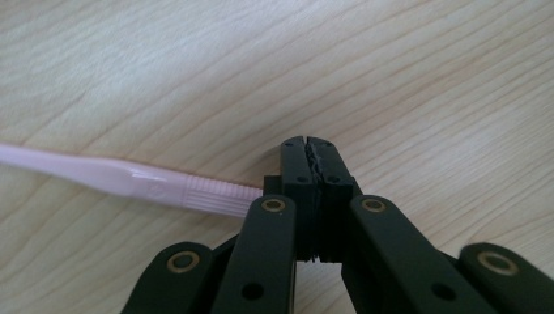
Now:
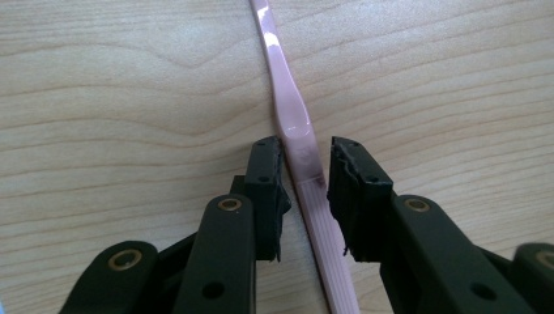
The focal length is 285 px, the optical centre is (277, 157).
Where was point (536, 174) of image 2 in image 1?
[392, 180]
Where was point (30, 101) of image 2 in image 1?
out of view
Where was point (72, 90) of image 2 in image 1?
out of view
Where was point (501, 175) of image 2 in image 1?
hidden
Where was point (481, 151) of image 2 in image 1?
hidden
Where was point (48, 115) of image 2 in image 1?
out of view
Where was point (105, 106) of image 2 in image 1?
out of view
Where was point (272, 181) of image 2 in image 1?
on the gripper
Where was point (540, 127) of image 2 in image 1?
[375, 133]
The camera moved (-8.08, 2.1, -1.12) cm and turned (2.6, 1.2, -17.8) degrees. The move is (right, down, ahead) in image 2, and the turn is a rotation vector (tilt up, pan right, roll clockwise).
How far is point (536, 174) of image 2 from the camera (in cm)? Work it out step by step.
Same point in image 1: (392, 180)
Lens distortion: small
With the camera's turn undone = (392, 180) rotated by (-2.6, -1.2, 17.8) degrees = (372, 226)
Shift in x = 372 - 536 = -164 px
Pixels from centre = 372 - 277 = 95 px
Depth = (focal length * move right - pixels from centre * move ahead) / shift = (285 * (-8.08) - 95 * (-1.12)) / (-164) = (-2302.8 - (-106.4)) / (-164) = -2196.4 / (-164) = 13.4 cm
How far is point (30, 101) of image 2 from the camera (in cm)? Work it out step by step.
Same point in image 1: out of view, so can't triangulate
Estimated depth: about 9.8 cm
